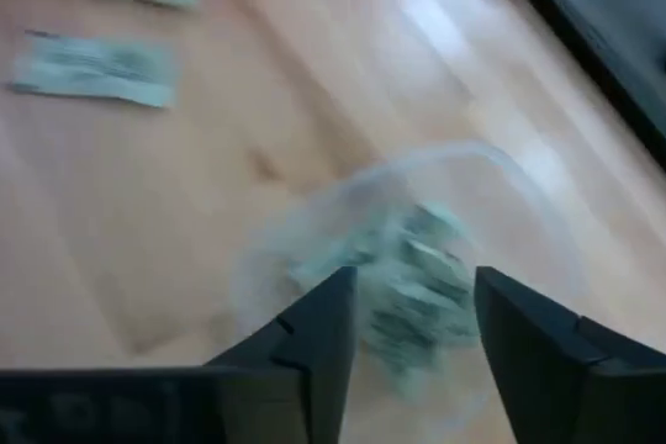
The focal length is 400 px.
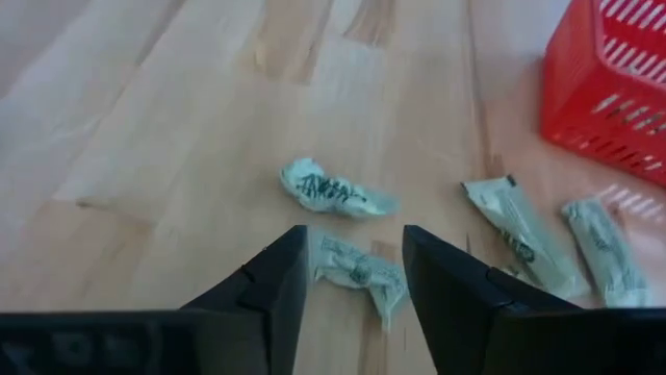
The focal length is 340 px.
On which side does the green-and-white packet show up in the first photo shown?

left

